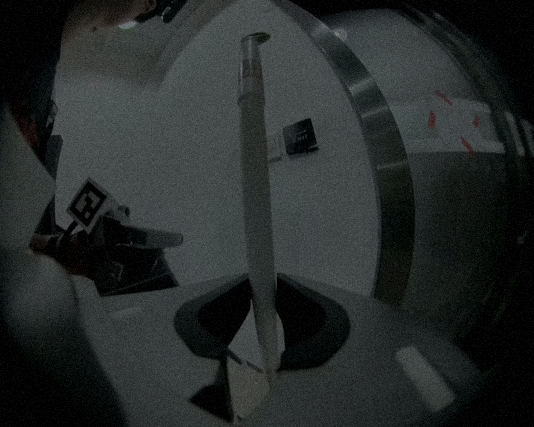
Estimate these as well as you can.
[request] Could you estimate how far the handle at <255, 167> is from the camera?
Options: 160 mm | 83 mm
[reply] 83 mm
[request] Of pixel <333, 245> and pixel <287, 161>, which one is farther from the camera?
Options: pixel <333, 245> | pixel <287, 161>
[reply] pixel <287, 161>
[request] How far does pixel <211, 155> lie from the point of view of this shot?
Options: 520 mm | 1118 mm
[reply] 520 mm
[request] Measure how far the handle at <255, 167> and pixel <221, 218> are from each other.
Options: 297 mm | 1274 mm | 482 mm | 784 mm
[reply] 482 mm
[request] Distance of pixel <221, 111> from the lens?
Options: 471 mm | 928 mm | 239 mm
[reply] 471 mm
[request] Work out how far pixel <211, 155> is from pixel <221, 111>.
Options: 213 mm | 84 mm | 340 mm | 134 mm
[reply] 213 mm
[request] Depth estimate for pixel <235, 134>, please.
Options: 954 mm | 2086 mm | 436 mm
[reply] 436 mm
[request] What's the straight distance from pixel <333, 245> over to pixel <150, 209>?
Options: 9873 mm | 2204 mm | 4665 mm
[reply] 2204 mm
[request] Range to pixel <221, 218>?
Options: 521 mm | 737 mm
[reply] 521 mm
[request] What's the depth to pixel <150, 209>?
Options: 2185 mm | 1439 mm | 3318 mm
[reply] 1439 mm
